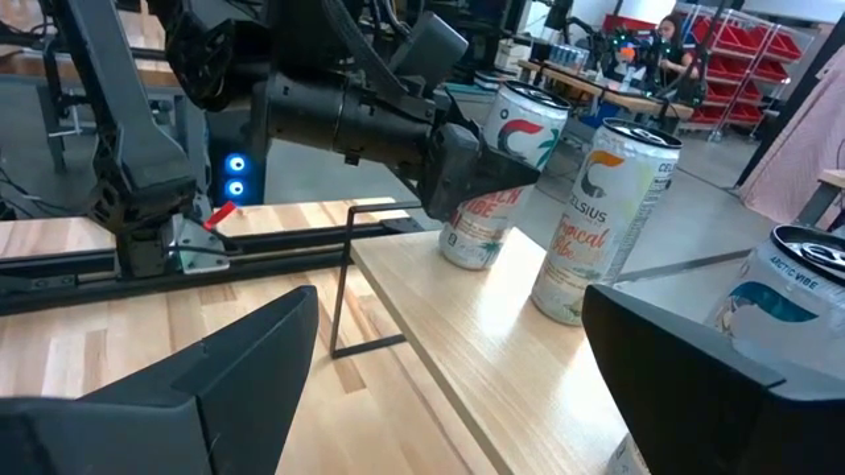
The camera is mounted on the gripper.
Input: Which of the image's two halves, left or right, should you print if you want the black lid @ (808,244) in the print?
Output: right
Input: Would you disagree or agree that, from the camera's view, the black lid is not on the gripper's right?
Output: disagree
